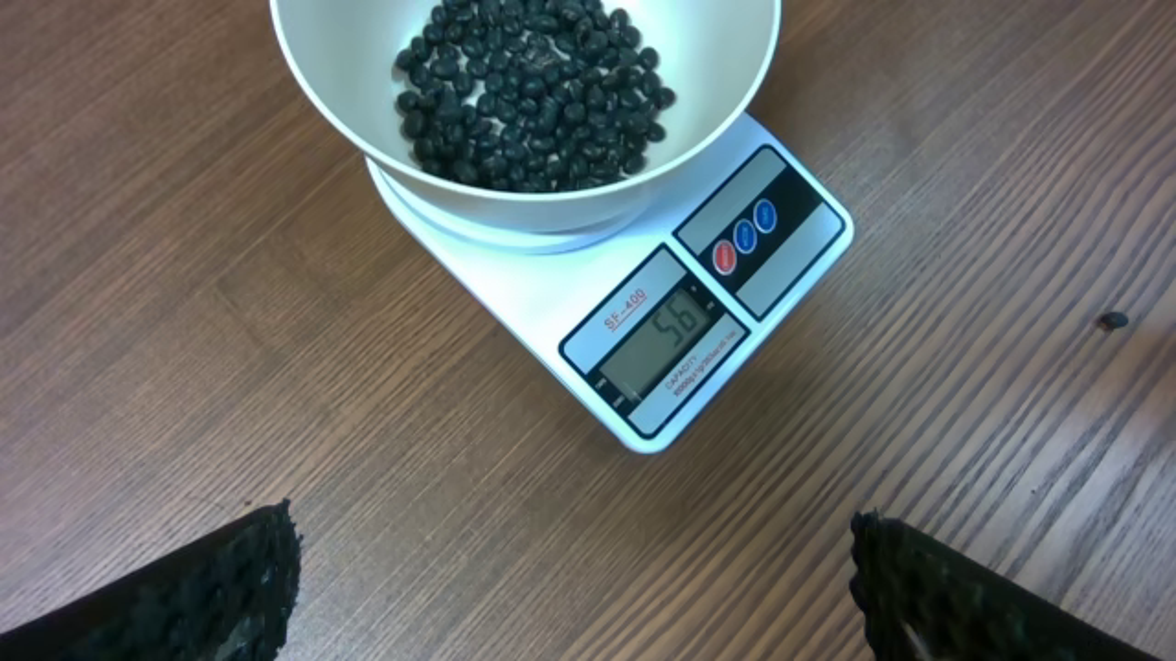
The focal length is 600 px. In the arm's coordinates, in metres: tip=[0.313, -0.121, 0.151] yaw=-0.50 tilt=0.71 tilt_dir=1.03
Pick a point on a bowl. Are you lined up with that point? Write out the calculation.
Bowl: pixel (554, 206)
Where the gripper would land if lowered vertically: (571, 507)
Gap right in the picture ≈ -0.008 m
Gap up in the picture ≈ 0.091 m
Picture right, in the arm's axes = (cos(yaw), sin(yaw)) = (cos(-0.50), sin(-0.50)) = (0.878, -0.479)
Picture up, in the arm's axes = (-sin(yaw), cos(yaw)) = (0.479, 0.878)
Move = gap right · picture right + gap up · picture up = -0.008 · (0.878, -0.479) + 0.091 · (0.479, 0.878) = (0.037, 0.084) m
New position = tip + move = (0.313, -0.121) + (0.037, 0.084) = (0.350, -0.037) m
Length of the move = √(0.037² + 0.084²) = 0.092 m
Lined up (within 0.02 m)? 0.092 ≥ 0.02, so no
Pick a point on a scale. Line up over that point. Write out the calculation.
Scale: pixel (708, 303)
Where the gripper would land if lowered vertically: (571, 507)
Gap right in the picture ≈ 0.059 m
Gap up in the picture ≈ 0.087 m
Picture right, in the arm's axes = (cos(yaw), sin(yaw)) = (cos(-0.50), sin(-0.50)) = (0.878, -0.479)
Picture up, in the arm's axes = (-sin(yaw), cos(yaw)) = (0.479, 0.878)
Move = gap right · picture right + gap up · picture up = 0.059 · (0.878, -0.479) + 0.087 · (0.479, 0.878) = (0.093, 0.048) m
New position = tip + move = (0.313, -0.121) + (0.093, 0.048) = (0.406, -0.073) m
Length of the move = √(0.093² + 0.048²) = 0.105 m
Lined up before the move (within 0.02 m)? 0.105 ≥ 0.02, so no
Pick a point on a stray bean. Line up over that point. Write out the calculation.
Stray bean: pixel (1112, 320)
Where the gripper would land if lowered vertically: (571, 507)
Gap right in the picture ≈ 0.269 m
Gap up in the picture ≈ 0.091 m
Picture right, in the arm's axes = (cos(yaw), sin(yaw)) = (cos(-0.50), sin(-0.50)) = (0.878, -0.479)
Picture up, in the arm's axes = (-sin(yaw), cos(yaw)) = (0.479, 0.878)
Move = gap right · picture right + gap up · picture up = 0.269 · (0.878, -0.479) + 0.091 · (0.479, 0.878) = (0.280, -0.049) m
New position = tip + move = (0.313, -0.121) + (0.280, -0.049) = (0.593, -0.170) m
Length of the move = √(0.280² + (-0.049)²) = 0.284 m
Lined up before the move (within 0.02 m)? 0.284 ≥ 0.02, so no
